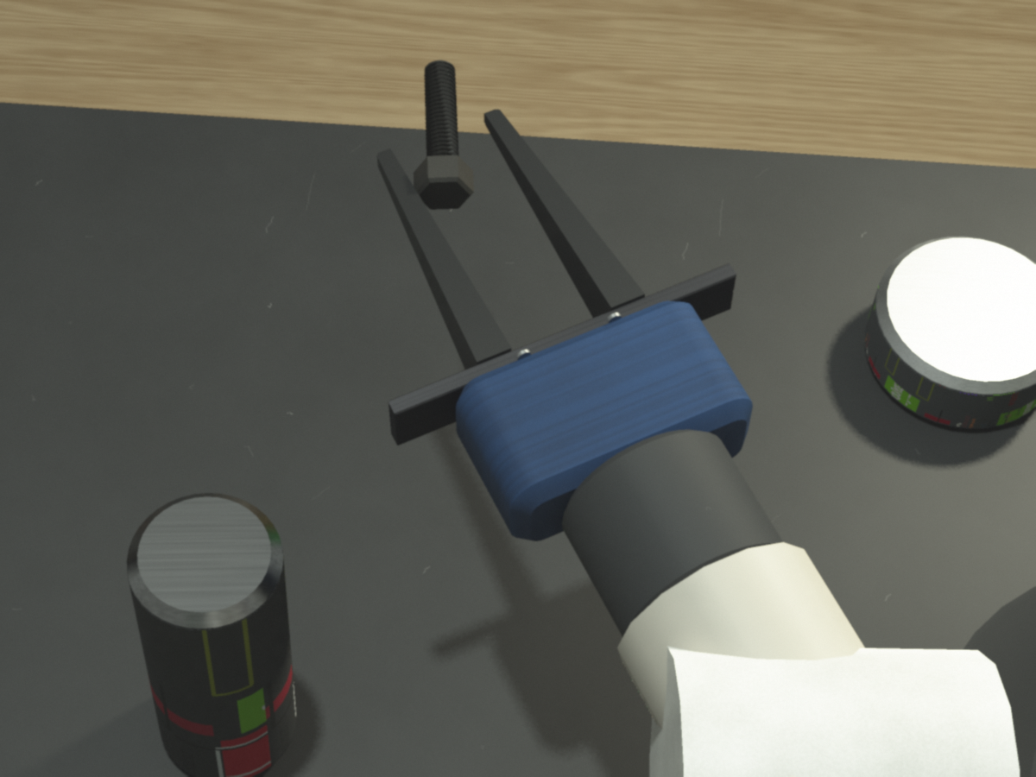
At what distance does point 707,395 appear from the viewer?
0.69 metres

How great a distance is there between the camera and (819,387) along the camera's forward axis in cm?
93.3

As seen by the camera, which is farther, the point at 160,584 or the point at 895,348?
the point at 895,348

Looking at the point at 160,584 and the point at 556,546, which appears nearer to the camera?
the point at 160,584

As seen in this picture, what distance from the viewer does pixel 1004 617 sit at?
852 mm

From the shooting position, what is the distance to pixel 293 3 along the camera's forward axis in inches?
75.57

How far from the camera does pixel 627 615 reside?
2.173 feet

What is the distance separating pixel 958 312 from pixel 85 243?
1.280 ft

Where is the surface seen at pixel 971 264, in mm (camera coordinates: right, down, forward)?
(200, -55, 932)

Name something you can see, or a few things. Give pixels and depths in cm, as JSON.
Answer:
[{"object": "can", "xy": [957, 332], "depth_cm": 91.0}]

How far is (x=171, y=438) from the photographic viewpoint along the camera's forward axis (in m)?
0.90

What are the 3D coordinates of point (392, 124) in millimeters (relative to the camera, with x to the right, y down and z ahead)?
(-109, -230, 1844)

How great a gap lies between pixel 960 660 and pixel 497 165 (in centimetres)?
43.1

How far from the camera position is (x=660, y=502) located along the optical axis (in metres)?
0.66

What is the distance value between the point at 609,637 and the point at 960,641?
0.472 ft

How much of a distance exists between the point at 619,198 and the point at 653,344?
11.53 inches

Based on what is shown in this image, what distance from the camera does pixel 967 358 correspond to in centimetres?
90.3
